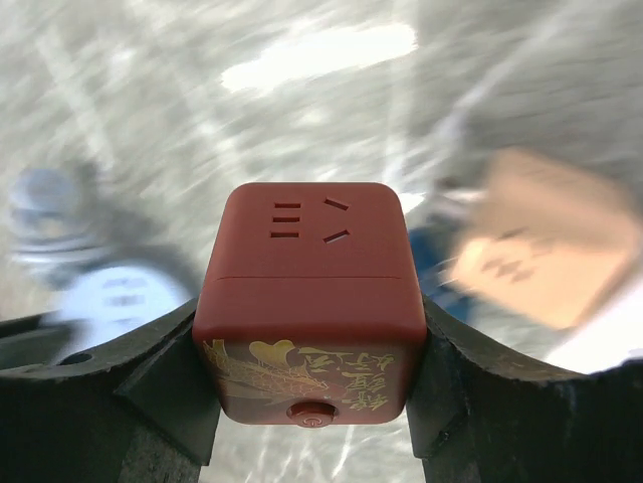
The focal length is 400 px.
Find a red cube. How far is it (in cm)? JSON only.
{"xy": [308, 332], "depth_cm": 8.9}
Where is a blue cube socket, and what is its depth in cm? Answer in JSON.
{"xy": [429, 256], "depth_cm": 23.2}
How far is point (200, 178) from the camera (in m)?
0.285
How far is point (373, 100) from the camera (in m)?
0.213
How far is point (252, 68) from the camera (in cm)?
23.2
